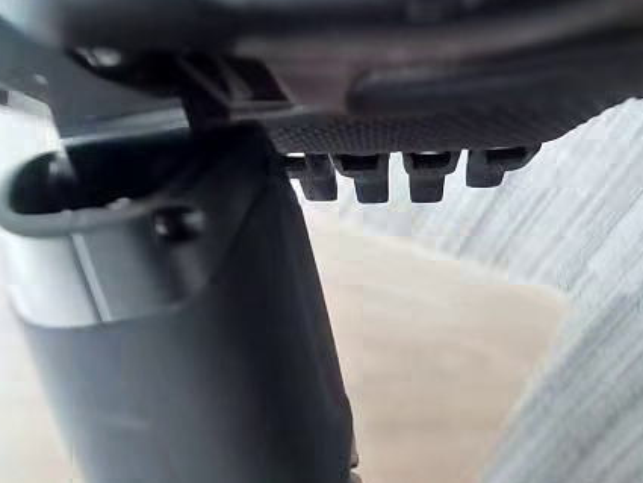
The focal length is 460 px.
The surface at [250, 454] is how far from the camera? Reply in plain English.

About 63 mm.

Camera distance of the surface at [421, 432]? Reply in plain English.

The camera is 494 mm from the surface at [421, 432].

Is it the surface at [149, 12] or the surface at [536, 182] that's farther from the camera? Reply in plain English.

The surface at [536, 182] is the farther one.

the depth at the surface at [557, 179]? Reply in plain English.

Maybe 620 mm.

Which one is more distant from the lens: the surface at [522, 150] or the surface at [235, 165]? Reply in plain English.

The farther one is the surface at [522, 150].

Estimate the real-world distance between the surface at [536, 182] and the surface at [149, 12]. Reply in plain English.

Straight line: 681 mm.

